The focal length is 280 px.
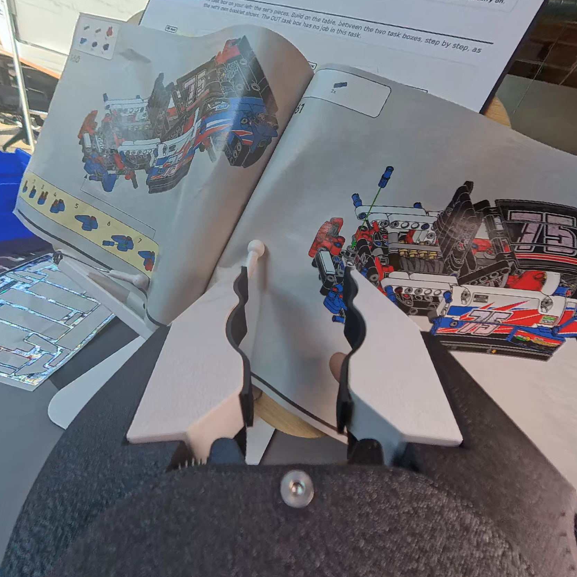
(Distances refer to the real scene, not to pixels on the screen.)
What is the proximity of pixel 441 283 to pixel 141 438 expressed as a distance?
149 mm

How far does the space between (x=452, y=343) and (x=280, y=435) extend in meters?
0.247

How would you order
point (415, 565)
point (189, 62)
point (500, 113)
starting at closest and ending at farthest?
point (415, 565) < point (500, 113) < point (189, 62)

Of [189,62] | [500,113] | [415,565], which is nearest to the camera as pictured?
[415,565]

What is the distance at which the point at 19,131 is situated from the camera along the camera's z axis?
2908 millimetres

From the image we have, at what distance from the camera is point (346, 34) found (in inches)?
7.03

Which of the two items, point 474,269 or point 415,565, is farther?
point 474,269

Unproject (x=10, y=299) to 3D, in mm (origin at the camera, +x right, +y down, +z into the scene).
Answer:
(-360, 15, 377)

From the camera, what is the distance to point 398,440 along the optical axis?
6.2 cm

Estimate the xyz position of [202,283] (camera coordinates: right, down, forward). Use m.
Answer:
(-0.056, -0.003, 0.187)

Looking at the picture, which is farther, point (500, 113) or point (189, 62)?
point (189, 62)

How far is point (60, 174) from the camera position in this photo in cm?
24.7

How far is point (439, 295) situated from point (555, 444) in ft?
0.346

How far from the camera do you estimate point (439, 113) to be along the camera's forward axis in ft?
0.466

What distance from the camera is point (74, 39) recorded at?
0.857ft

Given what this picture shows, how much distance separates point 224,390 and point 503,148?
0.557 feet

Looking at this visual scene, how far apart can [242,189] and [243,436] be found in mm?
216

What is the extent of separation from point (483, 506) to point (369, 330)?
0.165 feet

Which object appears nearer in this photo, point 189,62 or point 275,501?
point 275,501

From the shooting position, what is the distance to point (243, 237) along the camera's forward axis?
178mm

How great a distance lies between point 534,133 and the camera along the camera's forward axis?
2577 millimetres

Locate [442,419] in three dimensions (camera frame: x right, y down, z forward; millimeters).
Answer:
(36, 31, 63)

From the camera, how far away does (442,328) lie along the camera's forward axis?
0.152 meters
